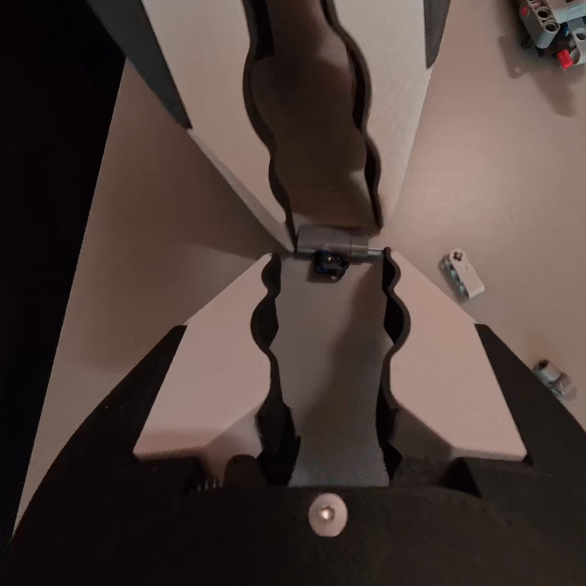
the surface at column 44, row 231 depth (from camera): 19.7 centimeters
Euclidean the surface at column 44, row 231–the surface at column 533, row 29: 26.8 centimeters
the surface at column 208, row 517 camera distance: 5.2 centimeters
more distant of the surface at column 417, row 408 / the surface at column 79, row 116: The surface at column 79, row 116
